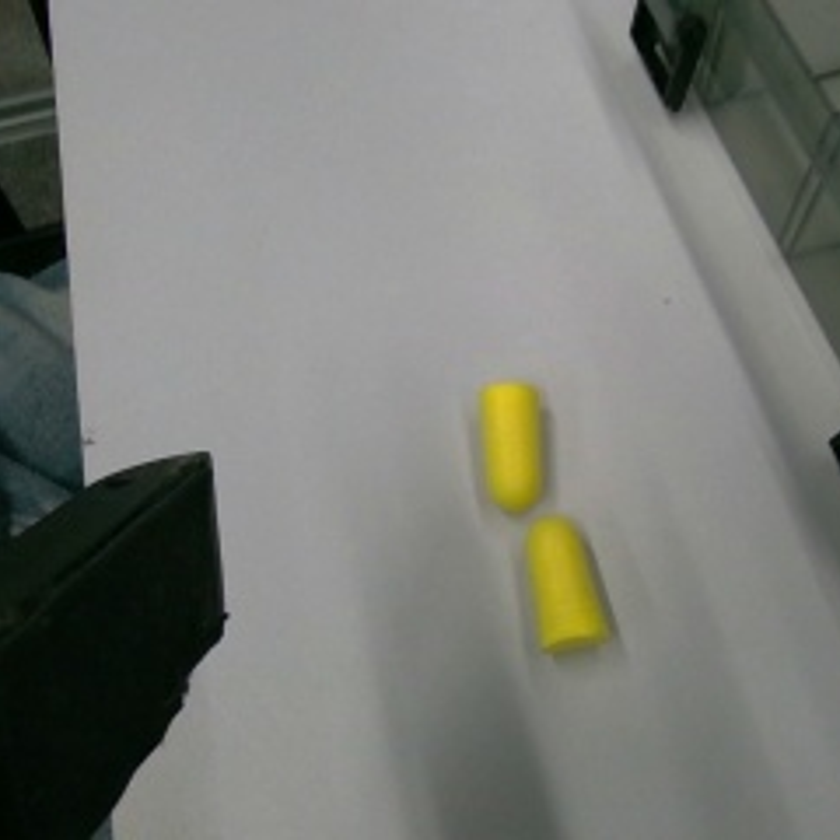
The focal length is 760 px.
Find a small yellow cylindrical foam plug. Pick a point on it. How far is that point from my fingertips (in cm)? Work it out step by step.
Where the fingertips would meet: at (573, 464), depth ≈ 11.2 cm
Small yellow cylindrical foam plug: at (572, 628), depth ≈ 13.2 cm
Forward = object depth - fingertip depth = 13.2 - 11.2 = 2.0 cm
Right of the fingertips ≈ 0.1 cm
Down from the fingertips ≈ 3.0 cm
Straight-line distance = √(forward² + right² + down²) = √(2.0² + 0.1² + 3.0²) = 3.6 cm
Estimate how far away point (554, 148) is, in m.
0.190
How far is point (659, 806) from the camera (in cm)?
13.1
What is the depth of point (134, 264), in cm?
18.1
